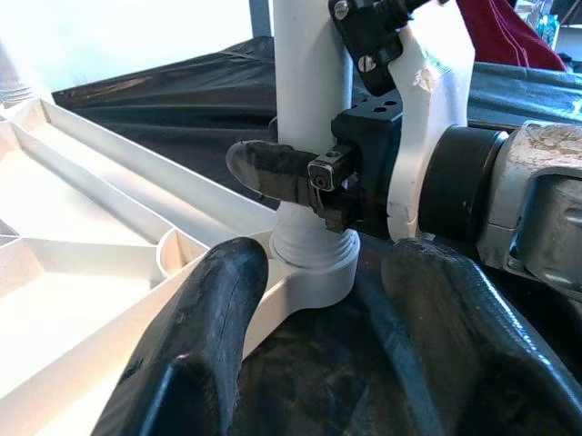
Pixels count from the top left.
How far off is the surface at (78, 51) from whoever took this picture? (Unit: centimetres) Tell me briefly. The surface at (78, 51) sits 54.6 cm from the camera.
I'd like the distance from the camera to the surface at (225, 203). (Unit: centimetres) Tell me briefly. The surface at (225, 203) is at a depth of 25.4 cm.
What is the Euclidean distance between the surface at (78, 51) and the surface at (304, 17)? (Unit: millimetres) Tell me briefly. As the crow flies, the surface at (78, 51) to the surface at (304, 17) is 544 mm.
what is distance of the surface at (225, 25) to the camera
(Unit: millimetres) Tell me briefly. From where the picture was taken, the surface at (225, 25) is about 776 mm away.
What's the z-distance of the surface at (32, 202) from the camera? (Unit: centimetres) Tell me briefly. Measured from the camera, the surface at (32, 202) is 29.6 cm away.
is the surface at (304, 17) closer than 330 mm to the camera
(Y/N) Y
